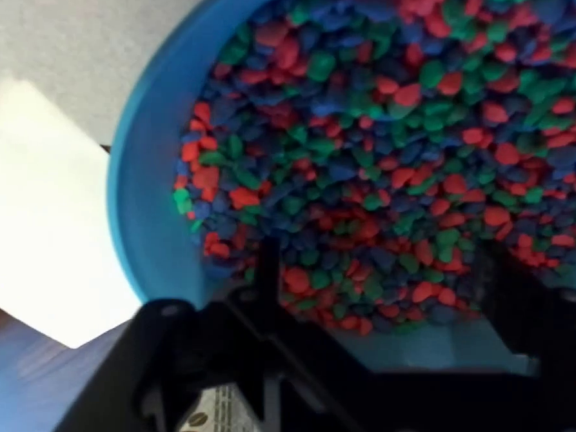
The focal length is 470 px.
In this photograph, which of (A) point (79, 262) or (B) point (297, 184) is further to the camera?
(A) point (79, 262)

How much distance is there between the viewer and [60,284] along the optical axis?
244mm

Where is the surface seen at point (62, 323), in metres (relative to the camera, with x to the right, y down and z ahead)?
(-0.125, 0.060, 0.264)

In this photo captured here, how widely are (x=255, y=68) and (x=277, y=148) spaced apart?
31 millimetres

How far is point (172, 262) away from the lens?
0.525 feet

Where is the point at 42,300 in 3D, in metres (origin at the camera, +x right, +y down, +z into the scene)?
(-0.130, 0.045, 0.252)

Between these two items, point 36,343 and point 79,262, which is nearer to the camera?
point 79,262

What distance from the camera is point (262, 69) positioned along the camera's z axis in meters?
0.128

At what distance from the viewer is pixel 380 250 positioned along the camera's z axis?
0.178 m

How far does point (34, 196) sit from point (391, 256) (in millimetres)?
154

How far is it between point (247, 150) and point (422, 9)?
0.068 metres

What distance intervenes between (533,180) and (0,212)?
0.218m

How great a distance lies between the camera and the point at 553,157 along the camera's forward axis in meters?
0.149

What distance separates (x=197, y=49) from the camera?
0.110 metres

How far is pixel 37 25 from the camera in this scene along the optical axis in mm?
160

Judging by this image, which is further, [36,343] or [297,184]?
[36,343]

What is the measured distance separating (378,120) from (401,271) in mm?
67

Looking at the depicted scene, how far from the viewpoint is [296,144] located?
6.08 inches

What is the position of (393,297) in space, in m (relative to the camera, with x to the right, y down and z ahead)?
(0.042, 0.032, 0.186)

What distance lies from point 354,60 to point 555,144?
70 millimetres

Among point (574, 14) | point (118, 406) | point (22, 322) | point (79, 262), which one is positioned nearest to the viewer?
point (118, 406)

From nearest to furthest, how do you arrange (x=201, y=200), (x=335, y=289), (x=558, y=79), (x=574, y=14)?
(x=574, y=14)
(x=558, y=79)
(x=201, y=200)
(x=335, y=289)

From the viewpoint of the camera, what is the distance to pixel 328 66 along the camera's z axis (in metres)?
0.123
